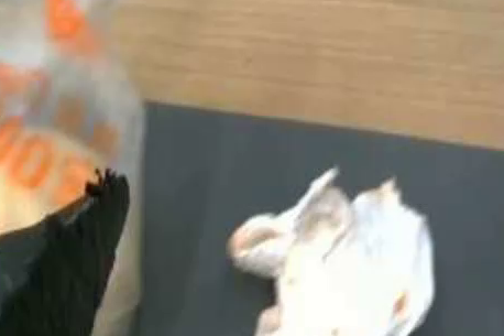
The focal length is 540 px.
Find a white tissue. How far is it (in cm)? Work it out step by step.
Pixel: (350, 264)
Opposite edges: (258, 324), (426, 222)
Apparent span = √((426 - 258)² + (324 - 222)²) = 197 px
Physical span ≈ 6.2 cm
Distance from the camera = focal length · physical span / apparent span = 540 · 6.2 / 197 = 17.0 cm
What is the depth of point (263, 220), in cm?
17.3
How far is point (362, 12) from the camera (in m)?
0.32
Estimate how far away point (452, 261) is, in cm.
21.7
